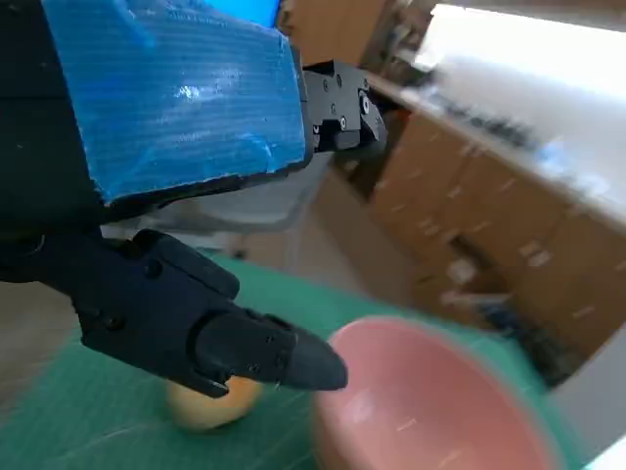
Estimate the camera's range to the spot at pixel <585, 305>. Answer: 1.49 m
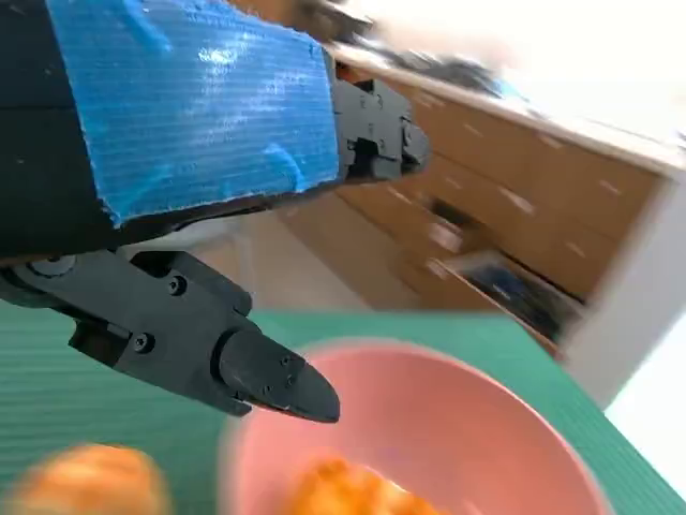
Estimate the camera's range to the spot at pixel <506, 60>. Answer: 2.08 m
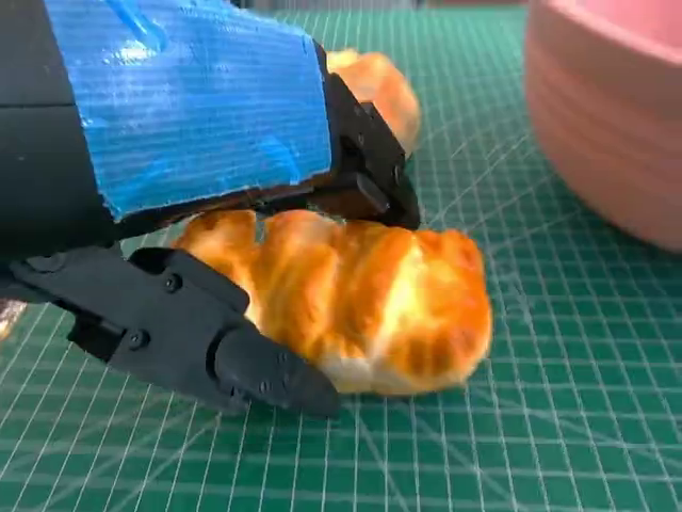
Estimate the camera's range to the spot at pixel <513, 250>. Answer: 0.19 m
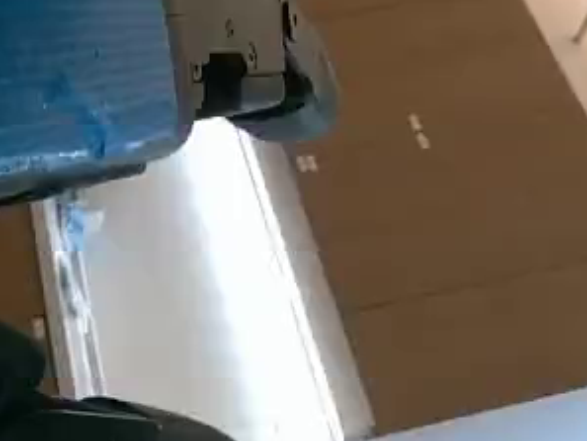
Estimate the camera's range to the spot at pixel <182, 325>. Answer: 2.17 m
